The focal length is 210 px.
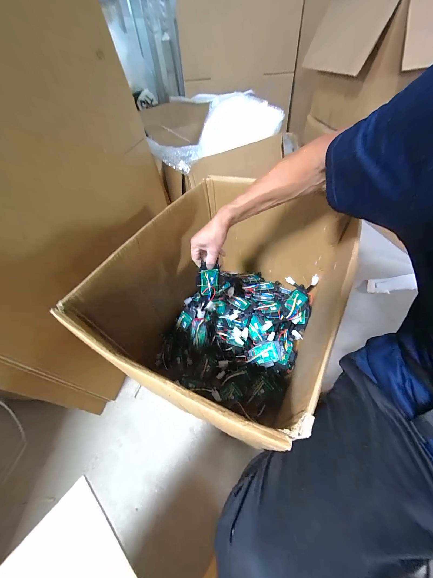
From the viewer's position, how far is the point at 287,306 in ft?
2.373

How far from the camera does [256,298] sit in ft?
2.524

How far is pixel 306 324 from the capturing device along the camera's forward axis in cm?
72.9

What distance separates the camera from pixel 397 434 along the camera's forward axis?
0.311 m

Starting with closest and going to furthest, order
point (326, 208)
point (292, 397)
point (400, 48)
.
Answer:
point (326, 208) → point (292, 397) → point (400, 48)

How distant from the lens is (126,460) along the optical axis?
588 mm

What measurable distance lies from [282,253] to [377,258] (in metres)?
0.476

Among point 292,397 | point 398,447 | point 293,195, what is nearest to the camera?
point 398,447

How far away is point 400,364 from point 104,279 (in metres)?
0.578

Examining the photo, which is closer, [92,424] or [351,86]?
[92,424]

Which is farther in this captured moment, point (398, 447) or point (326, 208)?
point (326, 208)

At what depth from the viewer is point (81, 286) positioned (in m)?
0.411

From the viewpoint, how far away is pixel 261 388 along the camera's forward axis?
2.036 ft

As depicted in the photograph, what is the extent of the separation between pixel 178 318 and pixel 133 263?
300 mm

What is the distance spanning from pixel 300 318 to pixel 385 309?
39.2cm

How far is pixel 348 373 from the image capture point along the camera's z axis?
16.31 inches

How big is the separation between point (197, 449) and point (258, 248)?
701 mm

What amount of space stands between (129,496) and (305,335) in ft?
2.227

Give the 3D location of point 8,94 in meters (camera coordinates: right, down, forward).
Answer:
(-0.623, -0.583, 0.622)

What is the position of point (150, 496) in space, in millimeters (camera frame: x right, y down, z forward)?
(-173, 546, 545)

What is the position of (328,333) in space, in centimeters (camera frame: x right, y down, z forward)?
(32.6, 12.8, 60.3)

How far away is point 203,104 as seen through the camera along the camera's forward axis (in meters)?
1.278

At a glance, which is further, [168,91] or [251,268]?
[168,91]
